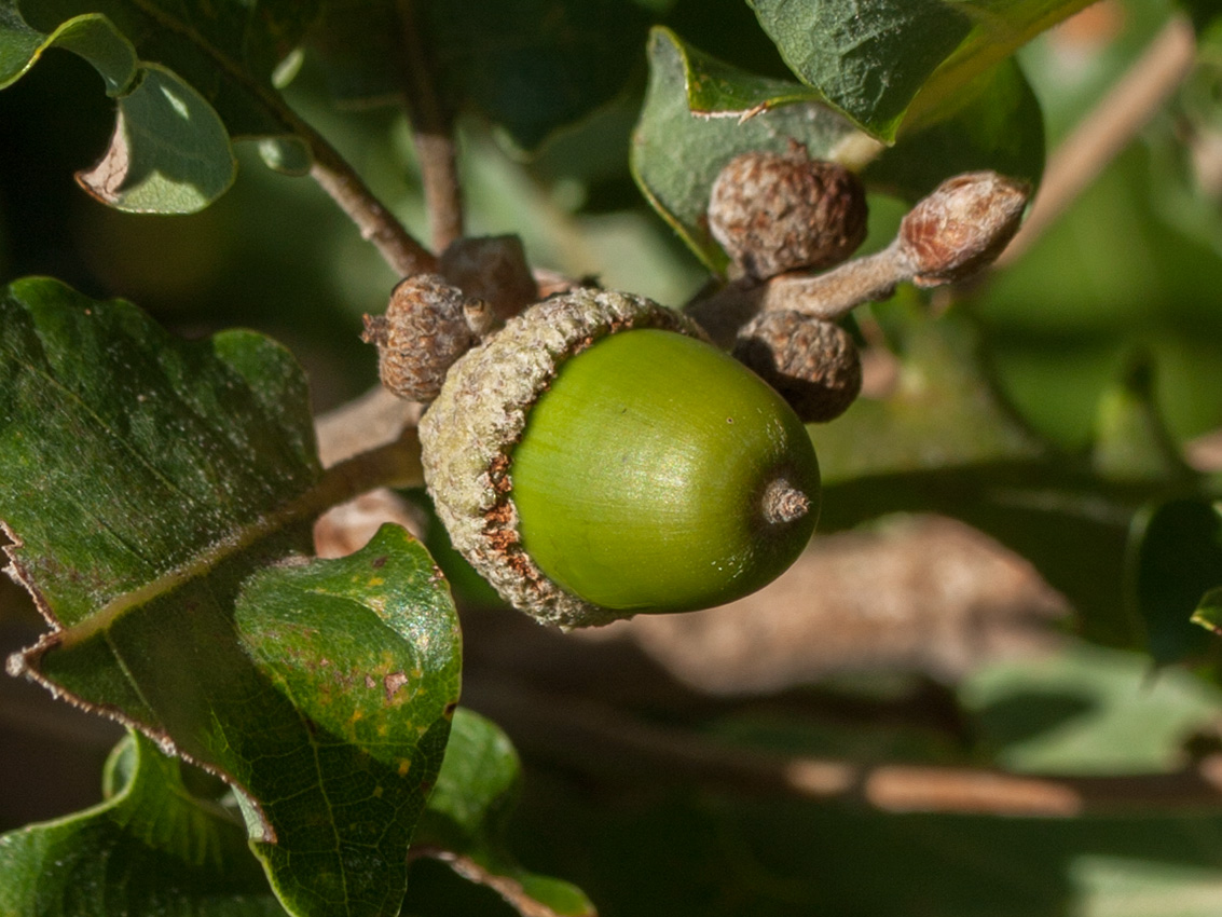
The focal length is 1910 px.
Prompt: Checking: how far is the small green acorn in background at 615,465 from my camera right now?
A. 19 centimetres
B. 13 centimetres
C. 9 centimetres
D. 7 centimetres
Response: C

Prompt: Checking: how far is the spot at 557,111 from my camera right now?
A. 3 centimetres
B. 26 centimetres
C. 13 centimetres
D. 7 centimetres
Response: C

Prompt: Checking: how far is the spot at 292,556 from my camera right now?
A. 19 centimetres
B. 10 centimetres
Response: B

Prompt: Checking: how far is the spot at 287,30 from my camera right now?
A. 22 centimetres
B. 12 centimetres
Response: B

